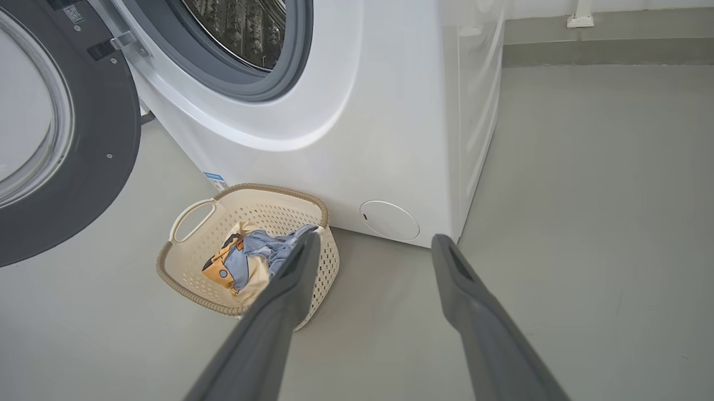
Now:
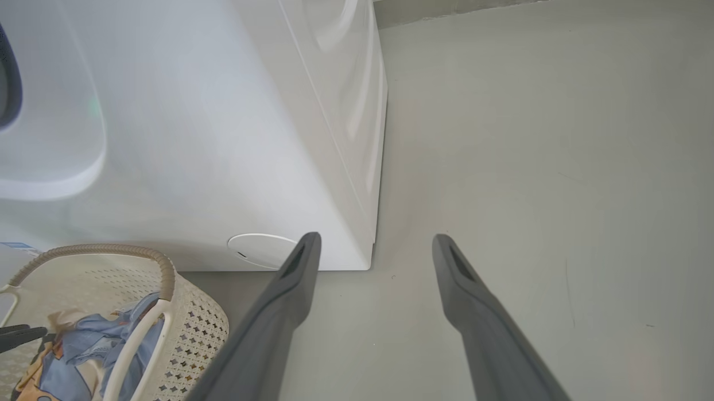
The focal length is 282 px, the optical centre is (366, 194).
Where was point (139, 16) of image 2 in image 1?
[395, 70]
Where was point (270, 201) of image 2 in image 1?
[408, 181]
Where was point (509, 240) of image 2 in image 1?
[578, 264]
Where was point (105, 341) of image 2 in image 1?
[267, 248]
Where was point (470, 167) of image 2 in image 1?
[558, 199]
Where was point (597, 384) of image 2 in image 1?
[624, 385]
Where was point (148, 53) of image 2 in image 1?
[388, 86]
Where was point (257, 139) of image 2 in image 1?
[422, 140]
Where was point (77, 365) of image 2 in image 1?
[248, 257]
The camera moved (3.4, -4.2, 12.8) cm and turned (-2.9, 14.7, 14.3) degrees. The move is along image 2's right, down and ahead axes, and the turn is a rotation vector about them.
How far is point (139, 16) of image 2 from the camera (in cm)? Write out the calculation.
In image 1: (395, 70)
Lens distortion: too large to triangulate
Depth ≈ 12.4 cm
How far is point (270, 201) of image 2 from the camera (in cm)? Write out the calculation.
In image 1: (408, 181)
Lens distortion: small
Corrected for the turn = (408, 181) rotated by (2.9, -14.7, -14.3) degrees = (330, 166)
Disparity in x = 330 − 270 = 60 px
Pixels from centre = 330 − 366 = -36 px
Depth = (focal length × move right − pixels from centre × move ahead) ÷ disparity = (282 × 3.4 − (-36) × 12.8) ÷ 60 = (958.8 − (-460.8)) ÷ 60 = 1419.6 ÷ 60 = 23.7 cm
